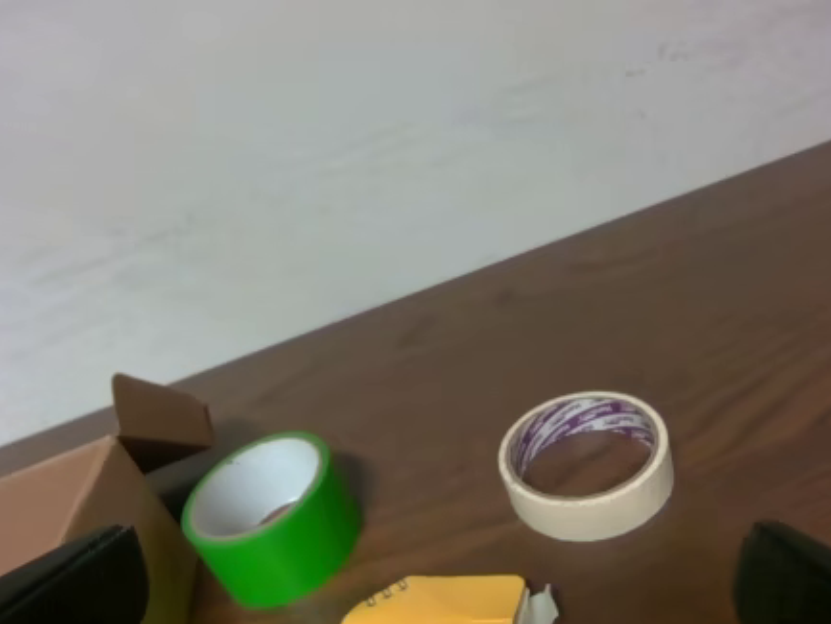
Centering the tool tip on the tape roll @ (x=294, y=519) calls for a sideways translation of 7.4 cm to the left.
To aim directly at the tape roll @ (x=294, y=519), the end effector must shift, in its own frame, down.
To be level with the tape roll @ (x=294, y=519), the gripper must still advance 18.2 cm.
